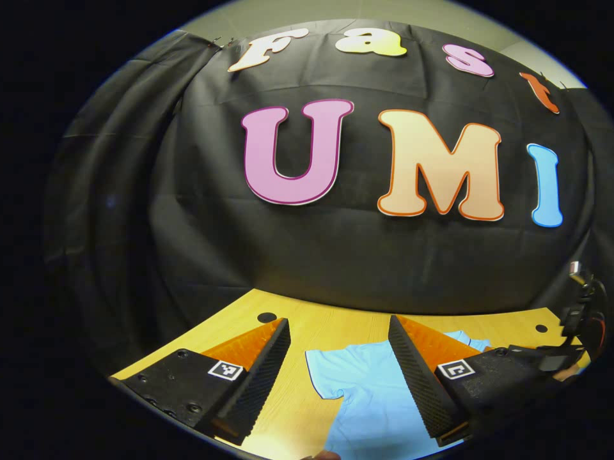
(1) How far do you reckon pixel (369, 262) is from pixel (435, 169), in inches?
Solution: They're about 11.6 in apart.
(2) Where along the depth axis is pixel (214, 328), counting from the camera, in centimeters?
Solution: Close to 41.5 cm.
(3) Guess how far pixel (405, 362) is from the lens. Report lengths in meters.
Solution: 0.085 m from the camera.
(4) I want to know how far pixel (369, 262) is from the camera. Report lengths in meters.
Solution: It's 0.465 m away.
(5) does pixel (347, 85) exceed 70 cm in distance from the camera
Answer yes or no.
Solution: no
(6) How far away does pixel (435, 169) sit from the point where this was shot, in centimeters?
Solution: Estimated at 37.3 cm.
